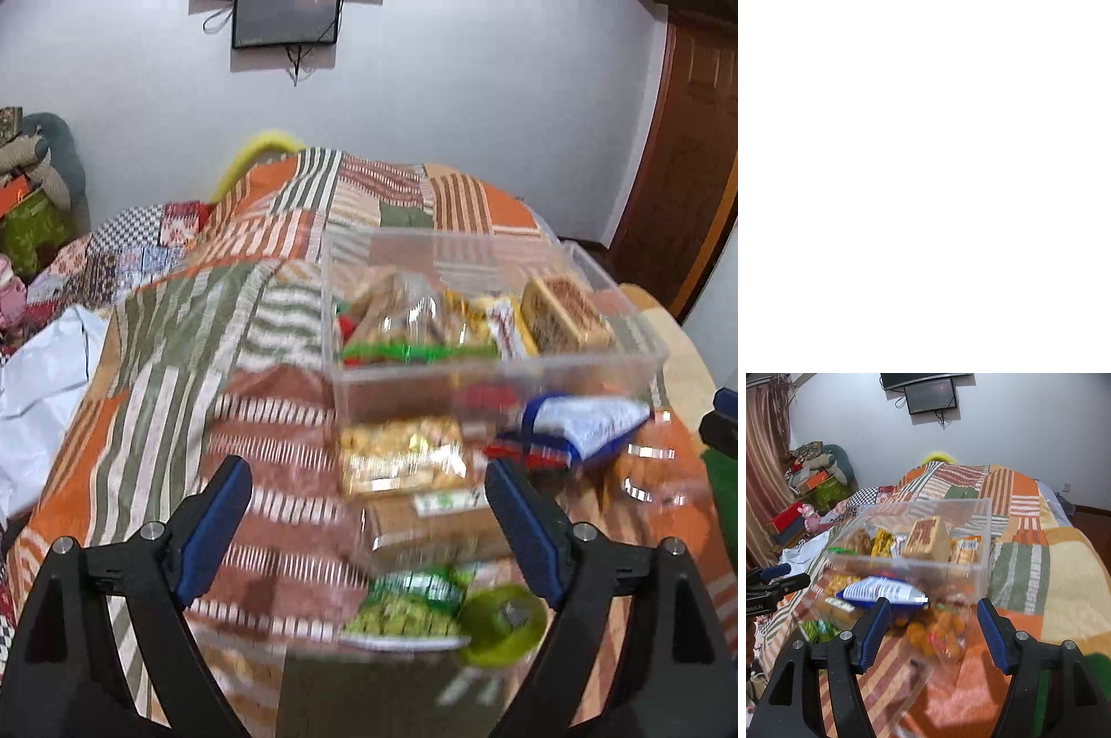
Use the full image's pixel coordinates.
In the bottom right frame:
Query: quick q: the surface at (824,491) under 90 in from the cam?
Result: yes
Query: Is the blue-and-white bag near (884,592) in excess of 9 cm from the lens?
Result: yes
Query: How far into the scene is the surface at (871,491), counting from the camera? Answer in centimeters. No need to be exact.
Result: approximately 103 cm
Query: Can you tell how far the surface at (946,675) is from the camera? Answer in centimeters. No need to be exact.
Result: approximately 15 cm
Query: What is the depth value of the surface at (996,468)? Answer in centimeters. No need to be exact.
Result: approximately 67 cm
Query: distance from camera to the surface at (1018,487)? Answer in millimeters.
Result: approximately 543 mm
